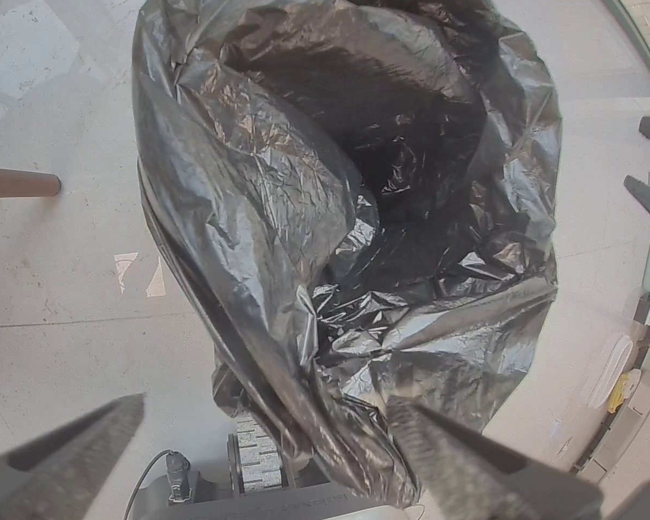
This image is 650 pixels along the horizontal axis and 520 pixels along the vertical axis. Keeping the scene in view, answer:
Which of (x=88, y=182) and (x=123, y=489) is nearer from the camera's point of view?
(x=88, y=182)

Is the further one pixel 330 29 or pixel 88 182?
pixel 88 182

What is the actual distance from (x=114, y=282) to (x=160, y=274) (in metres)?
0.063

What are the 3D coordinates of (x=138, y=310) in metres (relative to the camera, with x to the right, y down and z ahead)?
(-0.239, 0.066, 0.310)

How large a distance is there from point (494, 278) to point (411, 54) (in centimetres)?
13.3

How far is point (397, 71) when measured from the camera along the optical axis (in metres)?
0.122

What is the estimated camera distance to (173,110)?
0.241 feet

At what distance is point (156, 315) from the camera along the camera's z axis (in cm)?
32.1

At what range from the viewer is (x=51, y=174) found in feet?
0.727

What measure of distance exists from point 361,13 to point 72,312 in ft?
1.402

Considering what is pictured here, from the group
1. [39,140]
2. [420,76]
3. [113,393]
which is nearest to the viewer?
[420,76]

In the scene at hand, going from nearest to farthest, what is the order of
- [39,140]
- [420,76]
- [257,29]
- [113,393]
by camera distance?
1. [257,29]
2. [420,76]
3. [39,140]
4. [113,393]

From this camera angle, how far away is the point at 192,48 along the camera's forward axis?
0.078 m

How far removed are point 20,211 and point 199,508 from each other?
449 mm

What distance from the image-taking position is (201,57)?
0.263 ft

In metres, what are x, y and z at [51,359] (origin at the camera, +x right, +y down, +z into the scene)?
(-0.384, 0.147, 0.269)

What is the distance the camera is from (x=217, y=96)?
0.086 m

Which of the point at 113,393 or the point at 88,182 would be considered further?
the point at 113,393

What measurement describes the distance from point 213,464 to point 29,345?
0.366 meters

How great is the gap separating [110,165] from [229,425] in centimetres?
42.2

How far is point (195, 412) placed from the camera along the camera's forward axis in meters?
0.371

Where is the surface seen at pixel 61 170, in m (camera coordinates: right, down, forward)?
(-0.307, -0.113, 0.234)

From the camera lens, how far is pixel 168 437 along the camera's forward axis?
36.2cm
